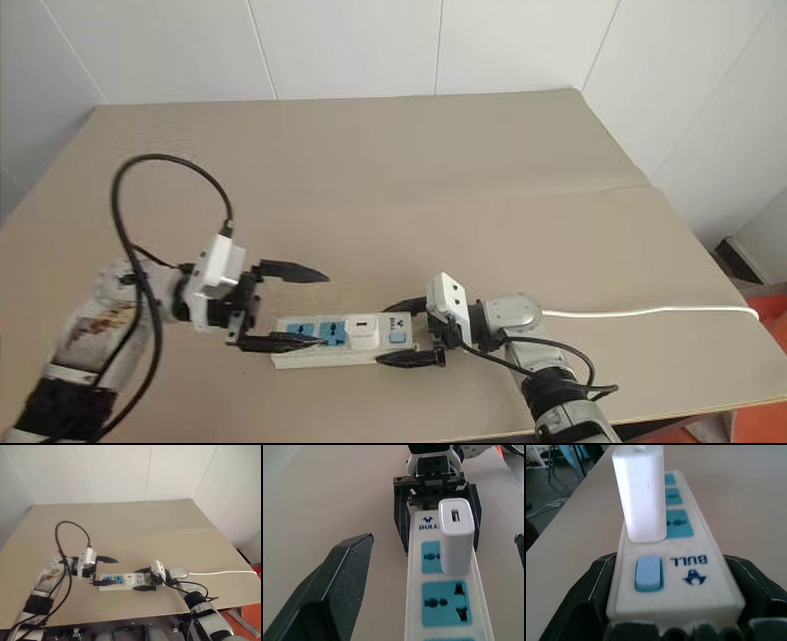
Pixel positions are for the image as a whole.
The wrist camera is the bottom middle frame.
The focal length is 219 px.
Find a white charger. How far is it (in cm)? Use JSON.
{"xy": [456, 535], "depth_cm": 13.3}
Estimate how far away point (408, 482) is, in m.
0.24
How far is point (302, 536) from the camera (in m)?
0.29
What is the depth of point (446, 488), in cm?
25.4
